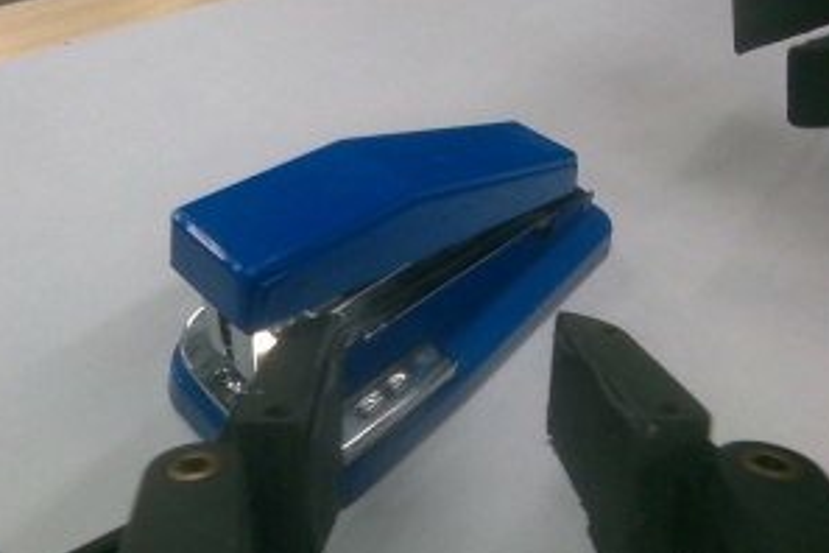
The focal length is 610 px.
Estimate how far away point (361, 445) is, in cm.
12.8
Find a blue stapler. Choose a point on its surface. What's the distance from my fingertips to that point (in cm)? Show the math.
Where the fingertips would meet: at (439, 367), depth ≈ 11.4 cm
Blue stapler: at (425, 236), depth ≈ 12.6 cm
Forward = object depth - fingertip depth = 12.6 - 11.4 = 1.2 cm
Right of the fingertips ≈ -0.2 cm
Down from the fingertips ≈ -2.6 cm
Distance = sqrt(forward^2 + right^2 + down^2) = sqrt(1.2^2 + (-0.2)^2 + (-2.6)^2) = 2.9 cm
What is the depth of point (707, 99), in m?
0.266
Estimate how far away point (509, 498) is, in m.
0.137
